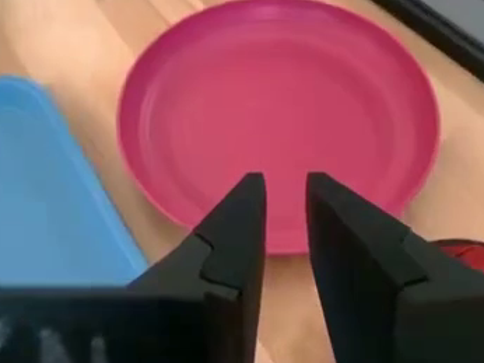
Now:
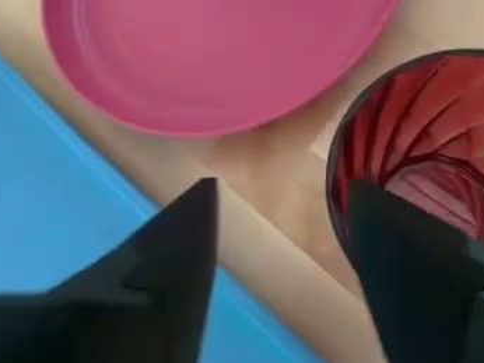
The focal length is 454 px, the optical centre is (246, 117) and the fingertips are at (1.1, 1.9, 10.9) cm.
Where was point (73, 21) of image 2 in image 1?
[140, 111]
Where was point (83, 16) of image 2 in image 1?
[149, 109]
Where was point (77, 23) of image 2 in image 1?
[143, 113]
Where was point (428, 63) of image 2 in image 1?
[449, 246]
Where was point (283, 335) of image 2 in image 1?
out of view
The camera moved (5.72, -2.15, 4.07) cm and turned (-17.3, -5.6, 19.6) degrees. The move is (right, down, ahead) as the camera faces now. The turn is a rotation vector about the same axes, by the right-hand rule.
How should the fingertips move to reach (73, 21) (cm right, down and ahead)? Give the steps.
In image 1: (140, 111)
Lens distortion: small
Corrected for the turn = (140, 111) rotated by (17.3, 5.6, -19.6) degrees = (163, 3)
Shift in x = 163 - 73 = 90 px
Pixels from centre = 163 - 246 = -83 px
Depth = (focal length * move right - pixels from centre * move ahead) / shift = (454 * 5.72 - (-83) * 4.07) / 90 = (2596.88 - (-337.81)) / 90 = 2934.69 / 90 = 32.6 cm
Right of the camera = (x - centre x) * depth / focal length = (73 - 246) * 32.6 / 454 = -12.4 cm
Down from the camera = (y - centre y) * depth / focal length = (21 - 117) * 32.6 / 454 = -6.9 cm
From the fingertips = (right, down, depth) - fingertips = (-12.4, -6.9, 32.6) - (1.1, 1.9, 10.9) = (-13.5, -8.8, 21.7) cm
Is that point where the fingertips would close? no
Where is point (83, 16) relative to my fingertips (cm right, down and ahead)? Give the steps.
In image 1: (149, 109)
Lens distortion: small
Corrected for the turn = (149, 109) rotated by (17.3, 5.6, -19.6) degrees = (170, -2)
Shift in x = 170 - 83 = 87 px
Pixels from centre = 170 - 246 = -76 px
Depth = (focal length * move right - pixels from centre * move ahead) / shift = (454 * 5.72 - (-76) * 4.07) / 87 = (2596.88 - (-309.32)) / 87 = 2906.2 / 87 = 33.4 cm
Right of the camera = (x - centre x) * depth / focal length = (83 - 246) * 33.4 / 454 = -12.0 cm
Down from the camera = (y - centre y) * depth / focal length = (16 - 117) * 33.4 / 454 = -7.4 cm
From the fingertips = (right, down, depth) - fingertips = (-12.0, -7.4, 33.4) - (1.1, 1.9, 10.9) = (-13.1, -9.3, 22.5) cm
Is that point where the fingertips would close? no
